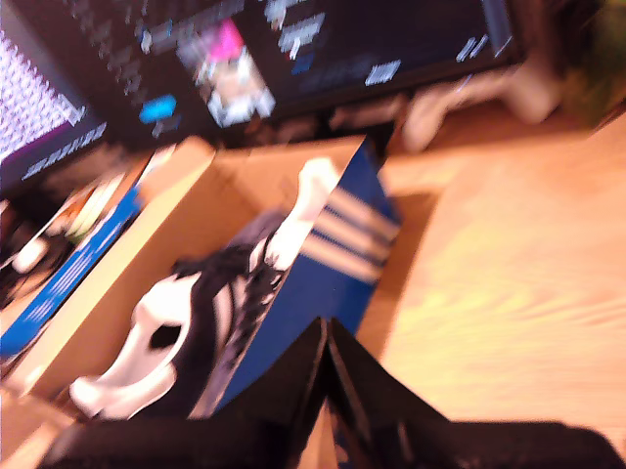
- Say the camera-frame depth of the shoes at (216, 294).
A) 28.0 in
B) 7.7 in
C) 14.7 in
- C)
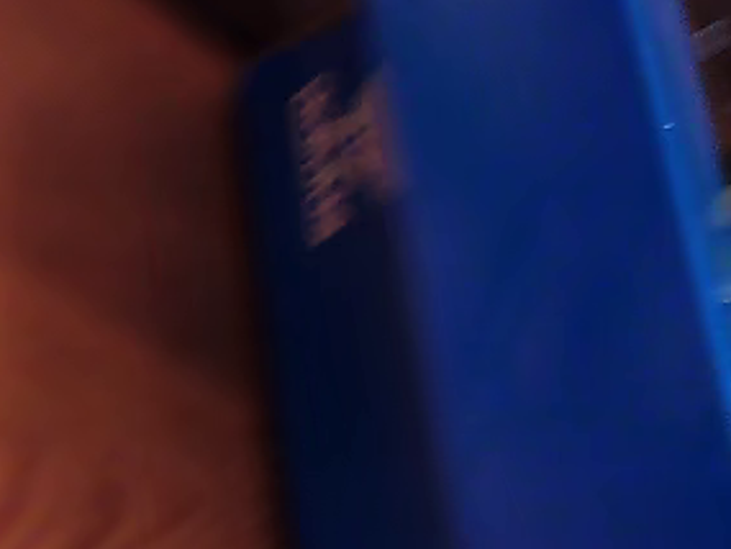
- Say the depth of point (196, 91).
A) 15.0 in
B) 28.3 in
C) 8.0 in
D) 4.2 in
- A)
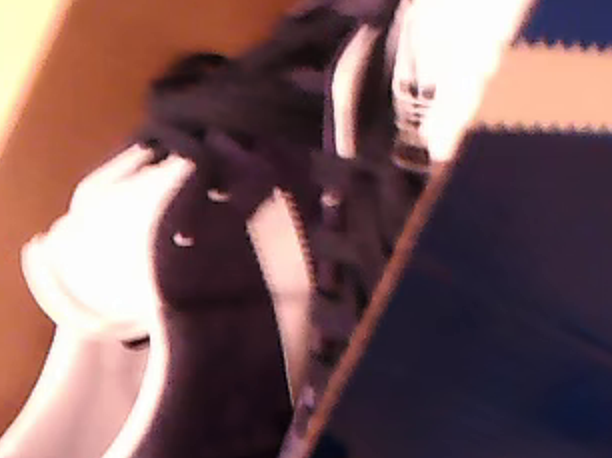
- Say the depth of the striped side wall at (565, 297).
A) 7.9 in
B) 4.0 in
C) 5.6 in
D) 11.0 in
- C)
